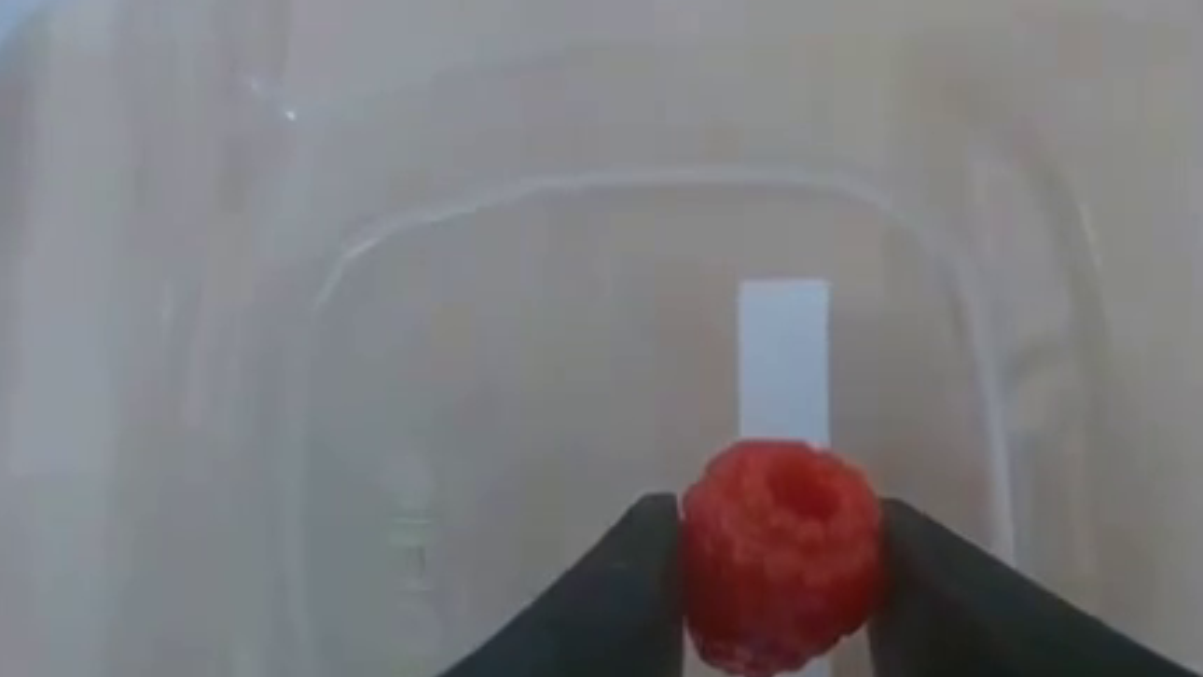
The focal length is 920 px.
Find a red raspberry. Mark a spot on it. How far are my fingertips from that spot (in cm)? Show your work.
Where the fingertips would meet: at (787, 558), depth ≈ 10.9 cm
Red raspberry: at (784, 572), depth ≈ 9.3 cm
Forward = object depth − fingertip depth = 9.3 − 10.9 = -1.6 cm
Right of the fingertips ≈ -0.2 cm
Down from the fingertips ≈ -0.1 cm
Total distance = √(forward² + right² + down²) = √((-1.6)² + (-0.2)² + (-0.1)²) = 1.6 cm
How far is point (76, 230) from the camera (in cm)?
14.8
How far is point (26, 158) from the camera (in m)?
0.150
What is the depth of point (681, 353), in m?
0.129
